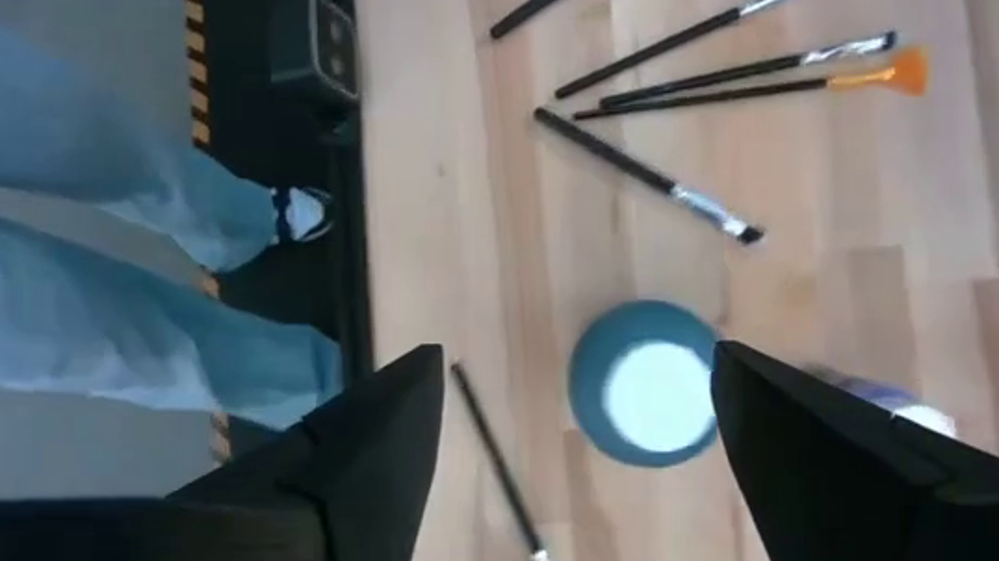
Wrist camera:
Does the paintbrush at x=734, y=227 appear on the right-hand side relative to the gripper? yep
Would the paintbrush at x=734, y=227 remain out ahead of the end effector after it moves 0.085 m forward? yep
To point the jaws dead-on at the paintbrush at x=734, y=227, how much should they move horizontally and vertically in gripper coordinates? 0.089 m to the right; 0.031 m down
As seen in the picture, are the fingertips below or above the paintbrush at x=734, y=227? below
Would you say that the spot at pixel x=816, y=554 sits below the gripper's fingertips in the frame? yep
